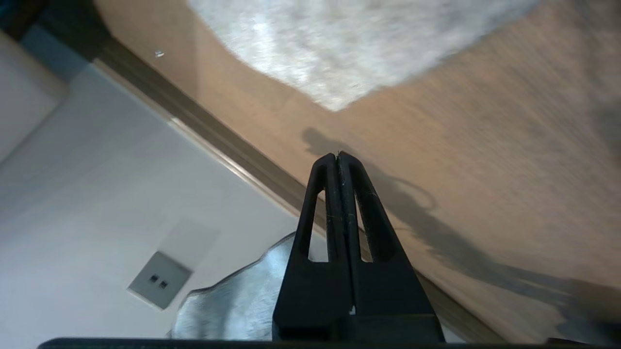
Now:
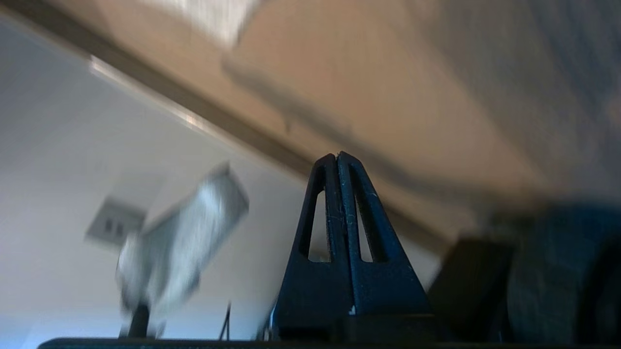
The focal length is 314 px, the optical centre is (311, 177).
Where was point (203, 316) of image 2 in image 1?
out of view
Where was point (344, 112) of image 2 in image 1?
[434, 191]
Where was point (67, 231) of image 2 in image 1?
[112, 283]
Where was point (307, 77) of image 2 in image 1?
[406, 154]
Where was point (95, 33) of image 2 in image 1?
[180, 97]
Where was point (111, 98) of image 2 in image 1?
[181, 155]
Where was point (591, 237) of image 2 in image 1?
out of view
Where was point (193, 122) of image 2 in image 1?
[252, 184]
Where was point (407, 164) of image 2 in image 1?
[491, 252]
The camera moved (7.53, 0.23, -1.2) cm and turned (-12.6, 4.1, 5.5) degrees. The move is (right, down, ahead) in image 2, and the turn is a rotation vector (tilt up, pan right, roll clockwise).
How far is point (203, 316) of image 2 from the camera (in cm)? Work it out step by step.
Match in image 1: out of view, so can't triangulate
Depth by eye ≈ 76.5 cm
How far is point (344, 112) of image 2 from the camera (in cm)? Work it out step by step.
Match in image 1: (434, 191)
Lens distortion: small
Corrected for the turn = (434, 191) rotated by (12.6, -4.1, -5.5) degrees = (408, 111)
Disparity in x = 408 − 344 = 64 px
Pixels from centre = 408 − 311 = 97 px
Depth = (focal length × move right − pixels from centre × move ahead) / disparity = (314 × 7.53 − 97 × (-1.2)) / 64 = (2364.42 − (-116.4)) / 64 = 2480.82 / 64 = 38.8 cm
